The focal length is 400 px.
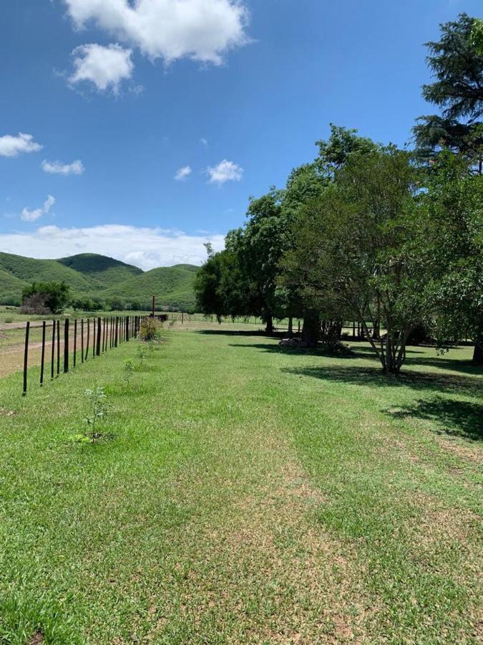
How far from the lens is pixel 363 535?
123 inches

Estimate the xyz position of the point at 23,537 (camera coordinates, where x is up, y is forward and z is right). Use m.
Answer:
(-1.55, 2.91, -1.57)

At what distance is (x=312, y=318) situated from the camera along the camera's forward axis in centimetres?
2148

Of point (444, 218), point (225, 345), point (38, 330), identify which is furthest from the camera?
point (38, 330)

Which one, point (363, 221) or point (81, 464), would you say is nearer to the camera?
point (81, 464)

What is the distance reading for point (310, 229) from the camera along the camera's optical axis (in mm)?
14156

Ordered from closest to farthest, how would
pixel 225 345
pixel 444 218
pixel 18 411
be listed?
pixel 18 411
pixel 444 218
pixel 225 345

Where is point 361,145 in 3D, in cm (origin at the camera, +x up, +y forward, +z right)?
(1085, 2480, 739)

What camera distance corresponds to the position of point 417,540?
3.11 m

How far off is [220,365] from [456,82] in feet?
50.7

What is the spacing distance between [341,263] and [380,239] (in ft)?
4.56

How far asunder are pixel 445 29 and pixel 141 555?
20773 mm

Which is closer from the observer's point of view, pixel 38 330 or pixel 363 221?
pixel 363 221

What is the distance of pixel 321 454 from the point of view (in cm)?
495

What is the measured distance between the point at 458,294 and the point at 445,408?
284 cm

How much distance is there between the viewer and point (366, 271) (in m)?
12.7

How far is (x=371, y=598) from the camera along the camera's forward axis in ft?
8.05

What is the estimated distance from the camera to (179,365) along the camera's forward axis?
40.4 ft

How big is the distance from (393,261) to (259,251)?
1266cm

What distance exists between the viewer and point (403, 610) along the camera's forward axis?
2.35 meters

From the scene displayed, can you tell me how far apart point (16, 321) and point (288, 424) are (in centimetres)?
3764

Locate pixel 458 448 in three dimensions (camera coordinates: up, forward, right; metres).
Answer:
(-1.74, 5.55, 2.98)
